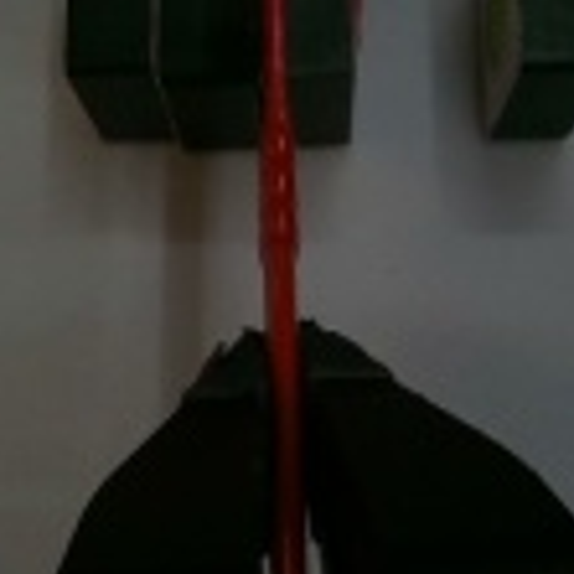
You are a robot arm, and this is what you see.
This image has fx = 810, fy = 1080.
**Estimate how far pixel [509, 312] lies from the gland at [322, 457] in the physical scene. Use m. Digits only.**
gland not visible

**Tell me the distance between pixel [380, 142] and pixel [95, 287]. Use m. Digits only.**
0.079

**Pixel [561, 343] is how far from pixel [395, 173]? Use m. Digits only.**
0.051

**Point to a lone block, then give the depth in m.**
[550, 2], 0.176 m

